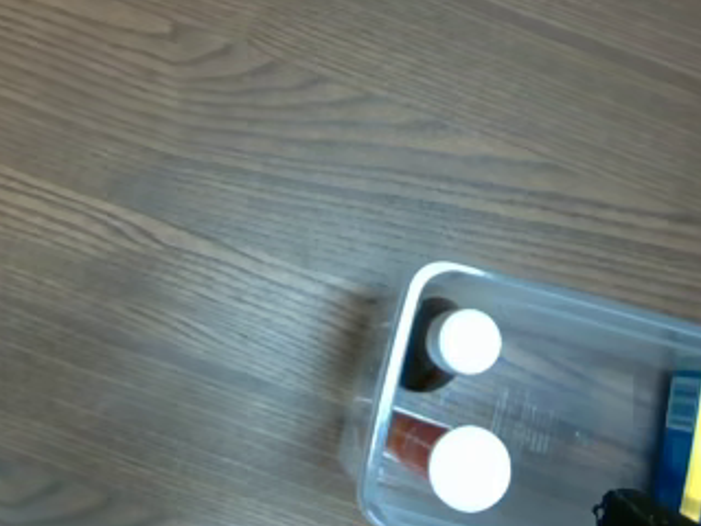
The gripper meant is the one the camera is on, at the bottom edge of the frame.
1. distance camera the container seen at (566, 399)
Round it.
From where the picture was taken, the container seen at (566, 399) is about 44 centimetres away.
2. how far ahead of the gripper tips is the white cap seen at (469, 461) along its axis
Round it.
Along where the gripper points, the separation between its tips and the white cap seen at (469, 461) is 15 centimetres.
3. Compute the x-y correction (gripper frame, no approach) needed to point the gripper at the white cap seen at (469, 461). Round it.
The sideways and vertical offset from the gripper's axis to the white cap seen at (469, 461) is 9 centimetres to the right and 13 centimetres down.
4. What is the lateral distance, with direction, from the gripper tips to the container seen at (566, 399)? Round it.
Taken left-right from the claw, the container seen at (566, 399) is located 20 centimetres to the right.
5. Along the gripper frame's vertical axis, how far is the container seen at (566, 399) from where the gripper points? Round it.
For the arm to point straight at the container seen at (566, 399), its up/down shift in gripper coordinates is 20 centimetres down.
